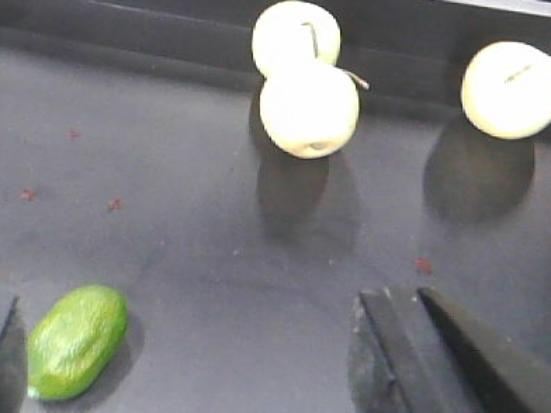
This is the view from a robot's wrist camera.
How wide should I open the fingers to get around the green fruit near (73, 342)?
(A) 5.0 centimeters
(B) 10.8 centimeters
(C) 23.5 centimeters
(D) 2.3 centimeters
A

How long is it, the green fruit near (73, 342)?
(A) 4.8 centimeters
(B) 15.0 centimeters
(C) 8.5 centimeters
C

